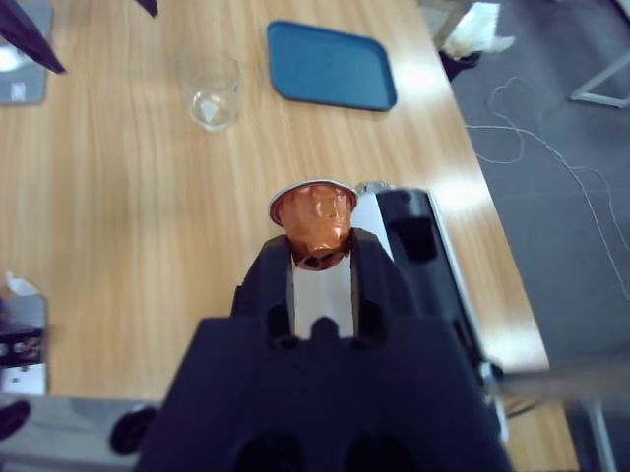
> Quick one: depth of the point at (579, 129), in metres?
2.110 metres
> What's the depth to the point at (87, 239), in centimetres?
34.8 centimetres
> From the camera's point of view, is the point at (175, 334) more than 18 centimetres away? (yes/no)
yes
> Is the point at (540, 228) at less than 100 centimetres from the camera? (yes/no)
no
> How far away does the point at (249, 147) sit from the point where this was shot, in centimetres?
44.8 centimetres
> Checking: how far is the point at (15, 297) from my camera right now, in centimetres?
30.7 centimetres
